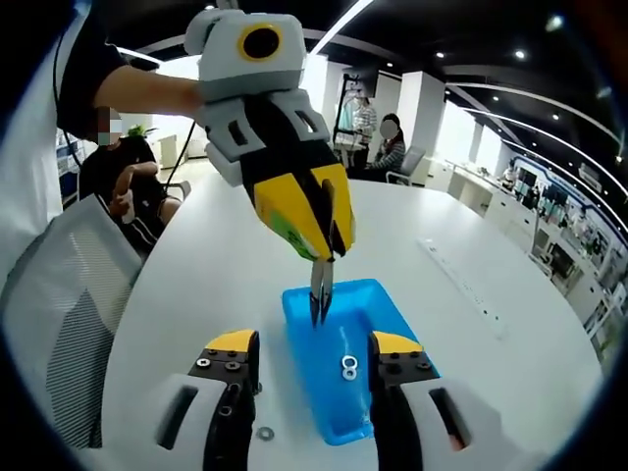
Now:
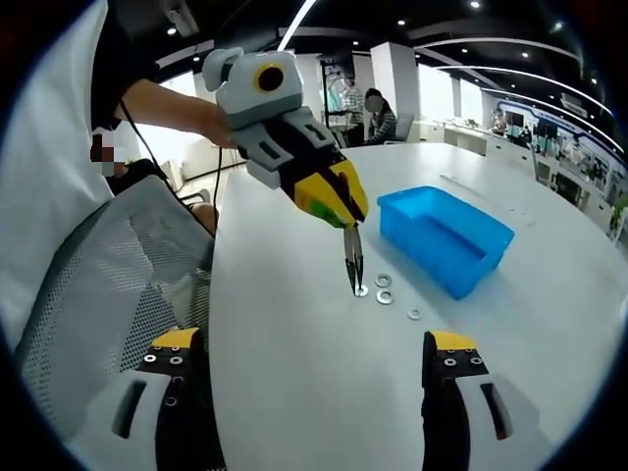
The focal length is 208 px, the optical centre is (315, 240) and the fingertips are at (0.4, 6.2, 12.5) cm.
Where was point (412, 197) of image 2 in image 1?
[349, 292]
